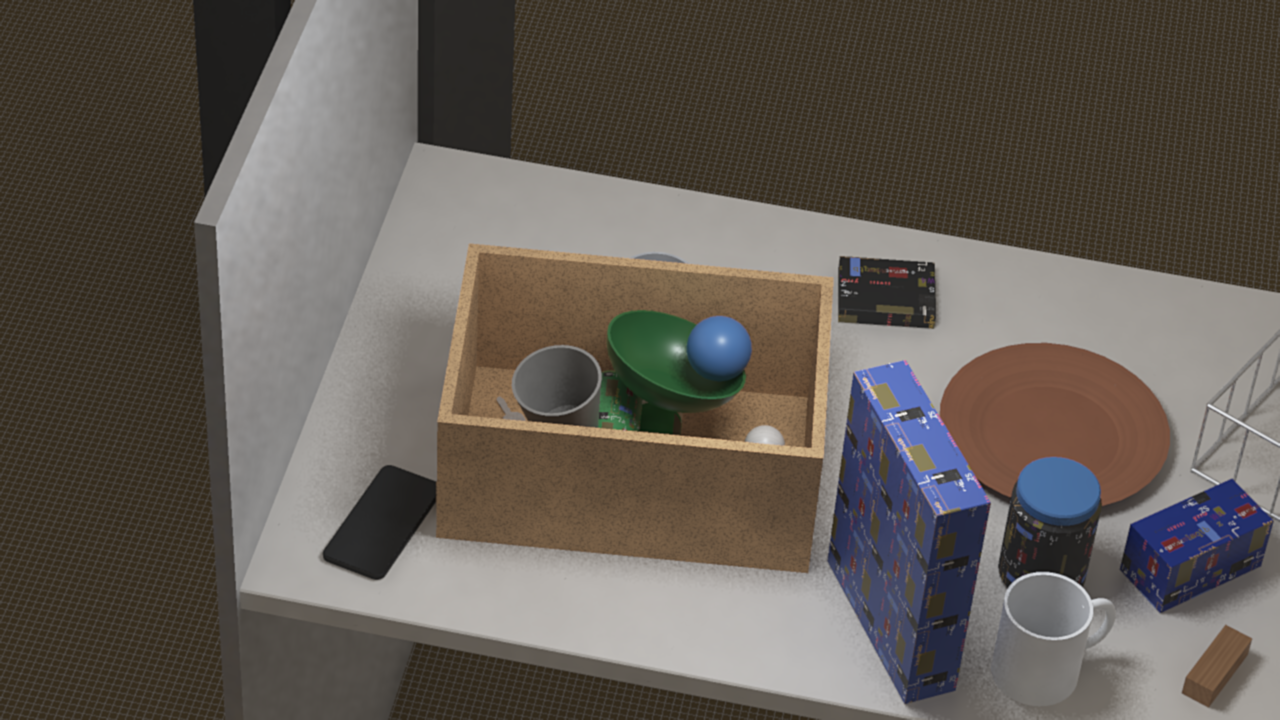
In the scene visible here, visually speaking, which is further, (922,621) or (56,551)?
(56,551)

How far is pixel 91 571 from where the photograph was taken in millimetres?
4403

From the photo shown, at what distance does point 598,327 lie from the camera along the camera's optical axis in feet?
11.153

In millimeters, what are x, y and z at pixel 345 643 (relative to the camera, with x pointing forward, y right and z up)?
(3844, -351, -338)

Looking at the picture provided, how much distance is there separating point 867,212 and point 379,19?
173.3 centimetres

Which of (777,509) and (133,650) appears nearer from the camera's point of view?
(777,509)

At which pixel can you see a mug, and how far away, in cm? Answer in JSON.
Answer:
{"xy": [1045, 637], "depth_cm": 309.6}

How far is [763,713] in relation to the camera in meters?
4.287

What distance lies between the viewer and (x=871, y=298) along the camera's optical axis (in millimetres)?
3535

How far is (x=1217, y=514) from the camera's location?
10.706 feet

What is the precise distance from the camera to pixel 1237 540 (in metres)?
3.247

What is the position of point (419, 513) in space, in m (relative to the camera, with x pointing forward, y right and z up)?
(3.293, -0.225, -0.157)

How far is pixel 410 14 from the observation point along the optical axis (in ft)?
11.661

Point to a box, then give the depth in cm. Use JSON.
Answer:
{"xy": [1196, 545], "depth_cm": 323.1}

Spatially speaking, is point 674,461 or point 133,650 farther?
point 133,650

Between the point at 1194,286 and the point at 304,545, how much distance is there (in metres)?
1.055

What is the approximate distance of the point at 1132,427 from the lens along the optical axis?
135.11 inches

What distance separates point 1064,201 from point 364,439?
1.954 m

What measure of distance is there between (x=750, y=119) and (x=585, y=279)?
6.026 feet
